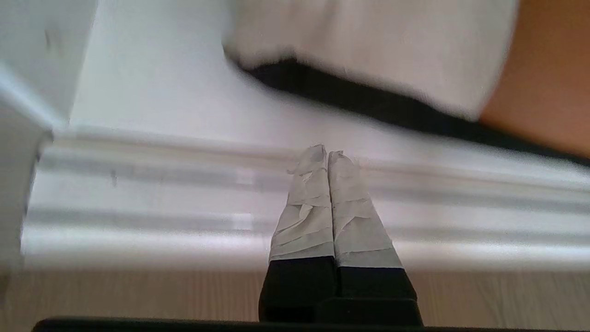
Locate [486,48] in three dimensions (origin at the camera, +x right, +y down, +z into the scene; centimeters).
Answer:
(16.1, -10.4, 25.3)

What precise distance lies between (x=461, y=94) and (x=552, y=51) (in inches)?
3.85

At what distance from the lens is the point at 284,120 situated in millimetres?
317

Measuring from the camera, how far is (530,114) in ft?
0.87

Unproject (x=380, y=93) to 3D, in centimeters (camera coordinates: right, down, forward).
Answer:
(6.9, -6.3, 24.5)

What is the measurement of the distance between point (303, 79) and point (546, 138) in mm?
228

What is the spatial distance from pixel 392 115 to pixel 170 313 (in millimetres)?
292

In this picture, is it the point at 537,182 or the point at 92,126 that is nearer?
the point at 92,126

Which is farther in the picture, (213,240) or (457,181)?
(457,181)

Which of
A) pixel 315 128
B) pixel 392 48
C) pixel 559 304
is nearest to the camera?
pixel 392 48

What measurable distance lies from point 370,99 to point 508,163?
0.881 feet

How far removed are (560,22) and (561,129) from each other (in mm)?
96

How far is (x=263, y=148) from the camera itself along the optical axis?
0.31m

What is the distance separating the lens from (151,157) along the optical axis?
0.28 meters

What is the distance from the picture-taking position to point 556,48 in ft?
0.87

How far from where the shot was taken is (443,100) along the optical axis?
24.9 centimetres

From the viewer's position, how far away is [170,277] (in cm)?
31.3

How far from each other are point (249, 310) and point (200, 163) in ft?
0.55

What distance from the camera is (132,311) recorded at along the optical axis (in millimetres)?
295

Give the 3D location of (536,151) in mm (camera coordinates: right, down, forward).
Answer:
(230, -19, 285)

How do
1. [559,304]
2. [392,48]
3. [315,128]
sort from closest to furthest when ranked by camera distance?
1. [392,48]
2. [315,128]
3. [559,304]

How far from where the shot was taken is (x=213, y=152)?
0.955 ft

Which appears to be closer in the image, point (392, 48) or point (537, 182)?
point (392, 48)
